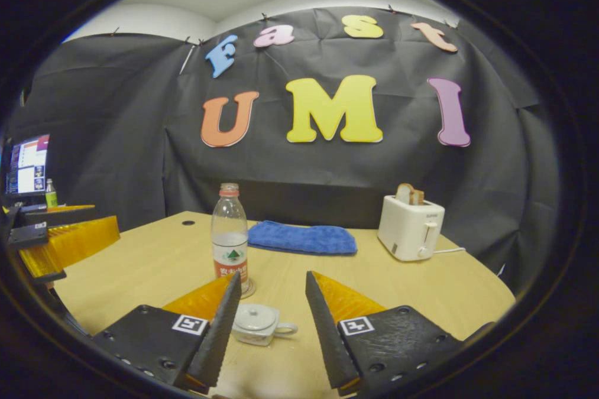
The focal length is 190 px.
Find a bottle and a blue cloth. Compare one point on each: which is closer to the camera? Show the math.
Bottle: pixel (229, 214), depth ≈ 30.4 cm
Blue cloth: pixel (318, 240), depth ≈ 56.4 cm
Depths: 30.4 < 56.4
Closer to the camera: bottle
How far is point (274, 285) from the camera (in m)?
0.371
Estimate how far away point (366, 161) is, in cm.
63.8
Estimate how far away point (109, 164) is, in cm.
79.7
